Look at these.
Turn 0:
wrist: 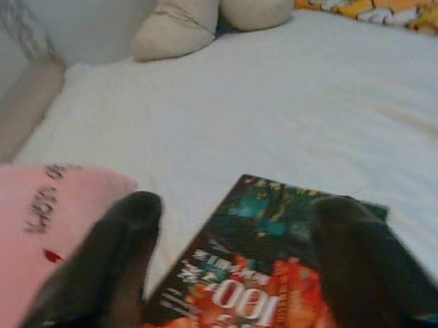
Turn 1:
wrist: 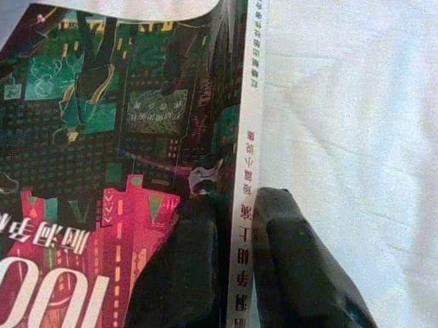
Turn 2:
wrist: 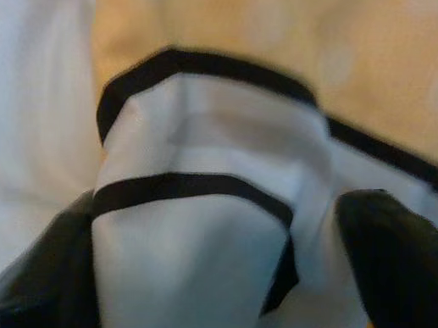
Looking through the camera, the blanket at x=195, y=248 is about 0.073 meters away.
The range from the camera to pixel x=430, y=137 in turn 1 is 0.146 meters.
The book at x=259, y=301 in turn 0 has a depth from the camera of 0.256 meters.
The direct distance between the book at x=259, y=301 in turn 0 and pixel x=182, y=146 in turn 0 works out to 0.299 meters.
